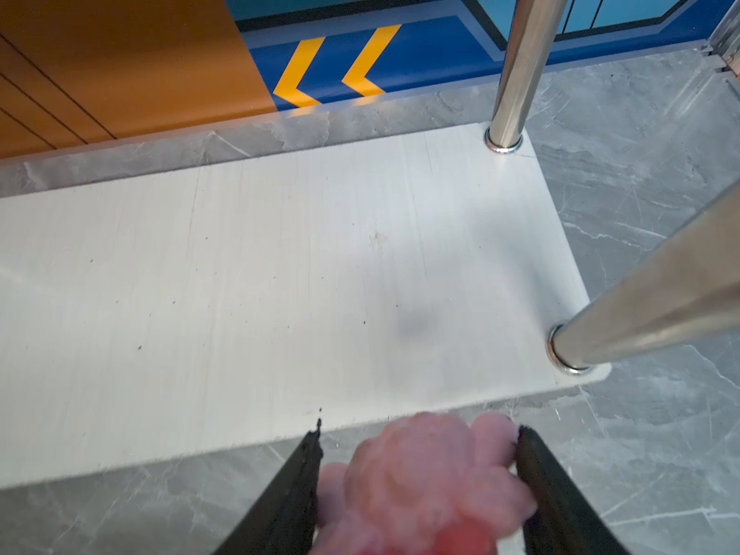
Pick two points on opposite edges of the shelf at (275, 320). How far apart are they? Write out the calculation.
Physical span ~ 20.0 cm
Edge pixels: (247, 159), (296, 435)
Span in the image = sqrt((296 - 247)**2 + (435 - 159)**2) = 280 px
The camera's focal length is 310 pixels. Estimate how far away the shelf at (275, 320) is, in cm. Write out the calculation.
Distance = focal length * physical span / span in the image = 310 * 20.0 / 280 = 22.1 cm
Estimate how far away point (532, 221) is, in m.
0.223
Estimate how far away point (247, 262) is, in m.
0.220
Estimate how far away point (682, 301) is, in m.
0.097
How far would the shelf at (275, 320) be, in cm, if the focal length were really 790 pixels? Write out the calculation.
Distance = focal length * physical span / span in the image = 790 * 20.0 / 280 = 56.4 cm
